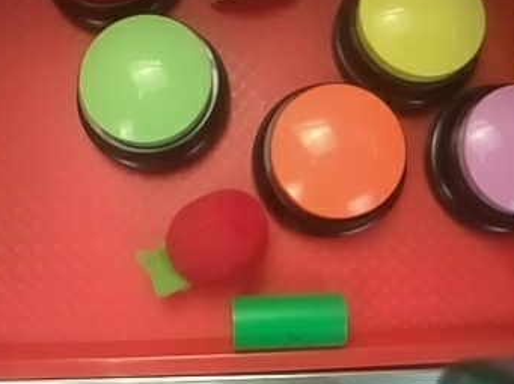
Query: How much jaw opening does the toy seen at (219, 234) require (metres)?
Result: 0.044 m or so.
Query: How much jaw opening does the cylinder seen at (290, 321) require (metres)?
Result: 0.029 m or so.
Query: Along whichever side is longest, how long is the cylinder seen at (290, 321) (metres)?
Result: around 0.062 m
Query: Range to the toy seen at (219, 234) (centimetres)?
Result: Around 24.8 cm.
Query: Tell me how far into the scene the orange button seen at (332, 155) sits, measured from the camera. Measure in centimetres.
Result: The depth is 25.4 cm.
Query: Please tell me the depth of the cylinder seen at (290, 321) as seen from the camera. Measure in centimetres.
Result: 26.5 cm.
